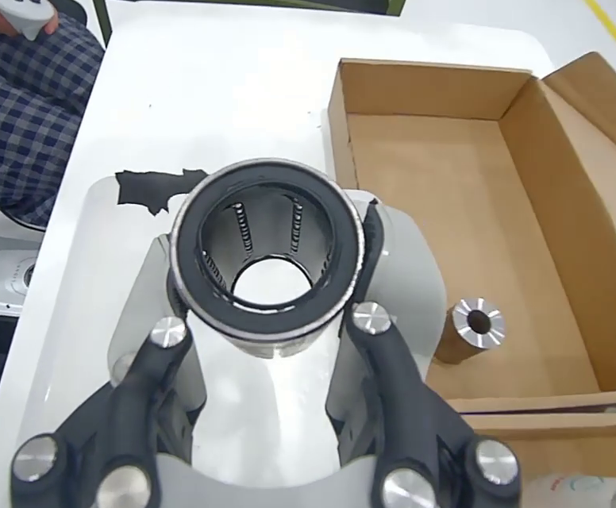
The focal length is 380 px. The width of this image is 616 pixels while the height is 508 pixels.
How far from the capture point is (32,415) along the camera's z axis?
0.830 ft

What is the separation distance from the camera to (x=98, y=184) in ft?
0.758

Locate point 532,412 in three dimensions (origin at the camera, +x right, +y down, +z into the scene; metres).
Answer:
(0.137, 0.098, 0.240)

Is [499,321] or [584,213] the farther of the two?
[584,213]

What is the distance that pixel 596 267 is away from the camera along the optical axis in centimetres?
32.2

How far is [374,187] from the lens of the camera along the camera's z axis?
37.6 cm

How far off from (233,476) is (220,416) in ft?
0.130

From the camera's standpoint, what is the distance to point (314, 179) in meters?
0.113

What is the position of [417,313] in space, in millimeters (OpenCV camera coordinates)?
(28, 16, 101)

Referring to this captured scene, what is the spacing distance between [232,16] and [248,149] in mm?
231

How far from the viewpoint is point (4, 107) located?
1.337 ft

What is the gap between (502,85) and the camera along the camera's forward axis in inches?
15.58

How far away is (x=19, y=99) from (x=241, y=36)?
0.283 metres

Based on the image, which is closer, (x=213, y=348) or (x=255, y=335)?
(x=255, y=335)

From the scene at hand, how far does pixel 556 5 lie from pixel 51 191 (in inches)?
90.98

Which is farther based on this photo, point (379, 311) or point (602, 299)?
point (602, 299)

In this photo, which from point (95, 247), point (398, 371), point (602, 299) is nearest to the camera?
point (398, 371)

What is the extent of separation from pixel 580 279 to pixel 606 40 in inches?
80.96

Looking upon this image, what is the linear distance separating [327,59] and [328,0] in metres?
0.487

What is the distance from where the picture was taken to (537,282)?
0.352 meters

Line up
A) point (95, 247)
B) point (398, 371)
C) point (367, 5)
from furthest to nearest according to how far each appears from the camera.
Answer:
point (367, 5), point (95, 247), point (398, 371)

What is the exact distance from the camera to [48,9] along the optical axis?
411mm

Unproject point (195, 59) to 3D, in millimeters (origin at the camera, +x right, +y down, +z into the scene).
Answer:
(-137, -234, 433)
